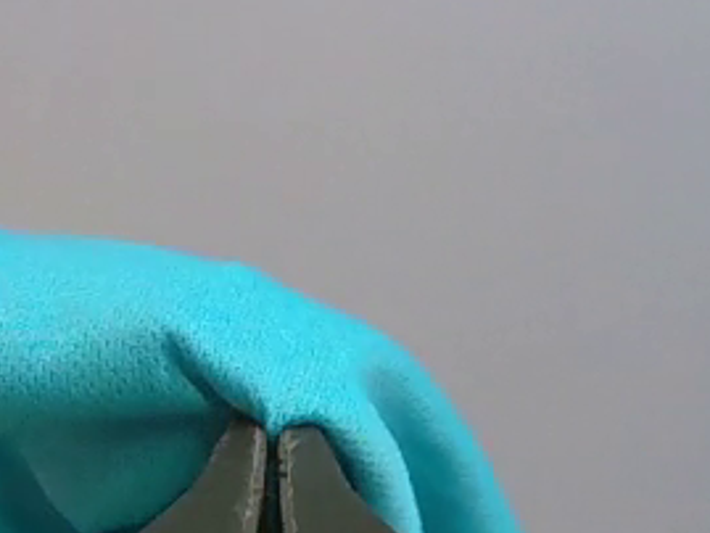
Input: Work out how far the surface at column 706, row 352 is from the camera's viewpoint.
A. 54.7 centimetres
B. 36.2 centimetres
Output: A
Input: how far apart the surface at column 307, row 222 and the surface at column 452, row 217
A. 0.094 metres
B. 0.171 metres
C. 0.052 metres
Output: A
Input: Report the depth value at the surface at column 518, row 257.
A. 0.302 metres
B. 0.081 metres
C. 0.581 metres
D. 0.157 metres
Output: C
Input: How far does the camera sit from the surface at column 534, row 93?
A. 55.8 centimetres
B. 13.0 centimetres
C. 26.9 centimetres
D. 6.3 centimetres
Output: A
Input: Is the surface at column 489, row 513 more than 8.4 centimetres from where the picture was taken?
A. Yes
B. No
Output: A
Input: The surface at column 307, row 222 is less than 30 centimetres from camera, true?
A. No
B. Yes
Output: A
